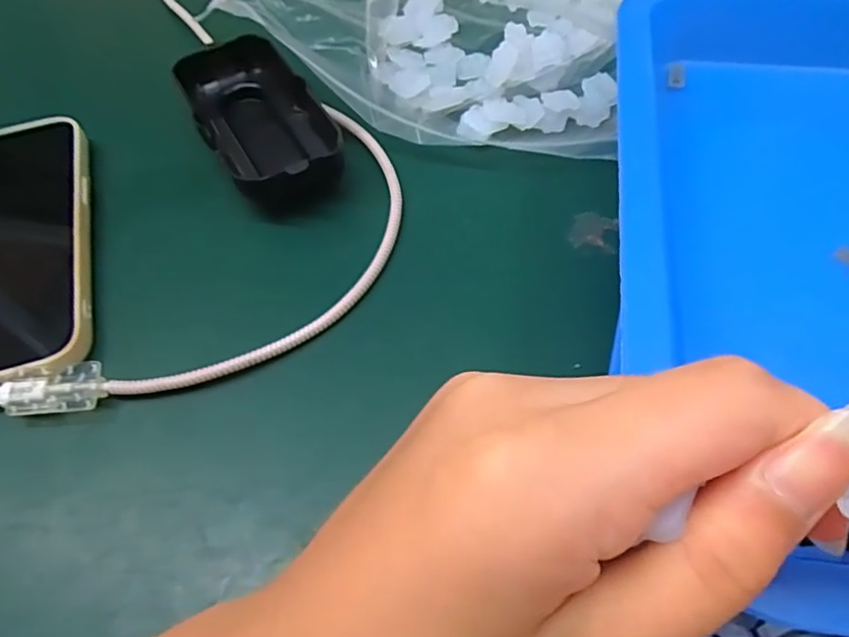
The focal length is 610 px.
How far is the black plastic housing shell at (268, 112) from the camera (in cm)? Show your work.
Edge pixels: (209, 47), (315, 196)
Actual span ≈ 9.0 cm
Span in pixels = √((315 - 209)² + (196 - 47)²) = 183 px
Distance = focal length · actual span / span in pixels = 610 · 9.0 / 183 = 30.0 cm
